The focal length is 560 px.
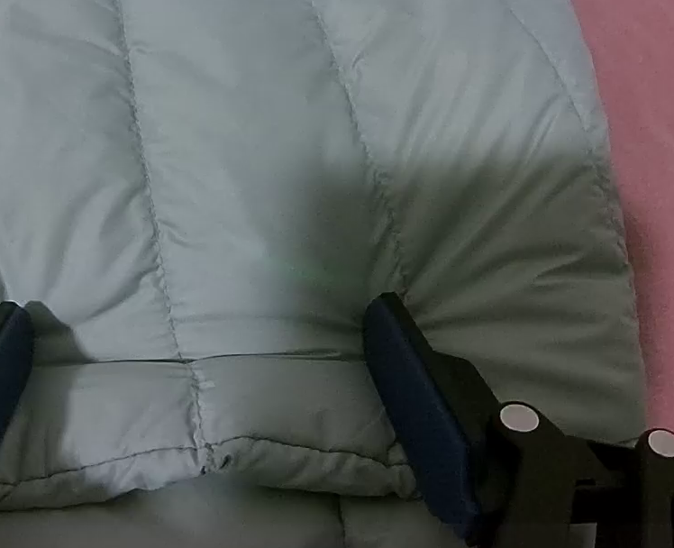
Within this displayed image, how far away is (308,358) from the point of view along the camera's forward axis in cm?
10.9

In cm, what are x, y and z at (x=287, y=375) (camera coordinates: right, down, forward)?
(-0.9, 1.9, 10.5)

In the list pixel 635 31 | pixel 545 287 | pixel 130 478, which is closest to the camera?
pixel 130 478

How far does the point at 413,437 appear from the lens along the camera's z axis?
0.297 feet

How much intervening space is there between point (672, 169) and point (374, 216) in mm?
116

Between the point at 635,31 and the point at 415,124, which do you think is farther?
the point at 635,31

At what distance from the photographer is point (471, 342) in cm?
11.5

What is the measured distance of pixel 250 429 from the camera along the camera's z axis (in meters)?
0.10

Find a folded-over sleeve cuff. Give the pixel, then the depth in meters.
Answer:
(201, 428), 0.096 meters

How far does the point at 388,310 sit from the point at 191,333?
39 millimetres

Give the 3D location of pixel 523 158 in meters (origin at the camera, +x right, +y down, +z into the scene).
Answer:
(0.046, -0.026, 0.129)

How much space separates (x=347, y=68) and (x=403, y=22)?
2.3 centimetres

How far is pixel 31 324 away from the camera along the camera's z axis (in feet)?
0.33

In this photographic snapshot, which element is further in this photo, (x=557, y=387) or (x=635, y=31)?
(x=635, y=31)

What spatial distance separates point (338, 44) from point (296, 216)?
5.6 centimetres

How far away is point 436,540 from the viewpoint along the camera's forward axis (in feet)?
0.31

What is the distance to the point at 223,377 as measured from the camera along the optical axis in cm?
10.3

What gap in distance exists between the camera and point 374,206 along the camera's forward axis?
12.5 centimetres

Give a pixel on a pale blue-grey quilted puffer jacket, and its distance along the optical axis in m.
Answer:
[102,123], 0.123 m
